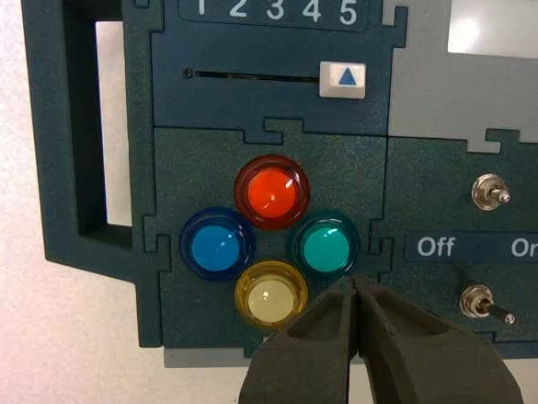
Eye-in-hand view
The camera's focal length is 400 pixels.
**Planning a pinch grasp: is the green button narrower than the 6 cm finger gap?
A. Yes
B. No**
A

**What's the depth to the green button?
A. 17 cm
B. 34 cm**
A

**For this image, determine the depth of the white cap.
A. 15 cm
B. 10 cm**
A

